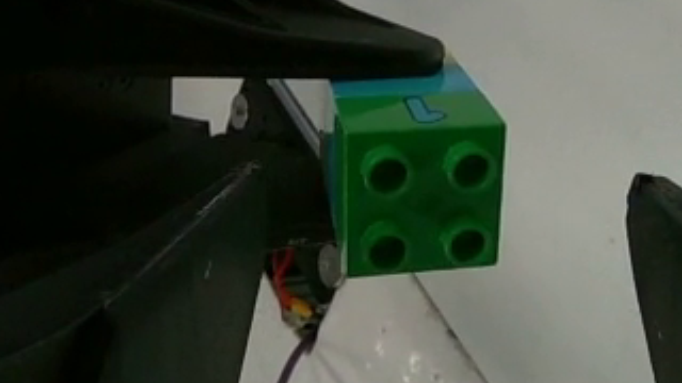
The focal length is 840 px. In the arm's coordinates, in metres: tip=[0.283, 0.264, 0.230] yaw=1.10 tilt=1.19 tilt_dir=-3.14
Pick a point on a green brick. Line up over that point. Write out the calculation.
Green brick: pixel (418, 181)
Where the gripper would land: (496, 187)
Offset right in the picture: about -0.011 m
Offset up in the picture: about 0.001 m
Picture right, in the arm's axes = (cos(yaw), sin(yaw)) = (cos(1.10), sin(1.10)) = (0.454, 0.891)
Picture up, in the arm's axes = (-sin(yaw), cos(yaw)) = (-0.891, 0.454)
Move = offset right * picture right + offset up * picture up = -0.011 * (0.454, 0.891) + 0.001 * (-0.891, 0.454) = (-0.006, -0.009) m
Goal = tip + move = (0.283, 0.264) + (-0.006, -0.009) = (0.277, 0.255) m
Distance to move = sqrt((-0.006)^2 + (-0.009)^2) = 0.011 m
Already lined up (within 0.02 m)? 0.011 < 0.02, so yes
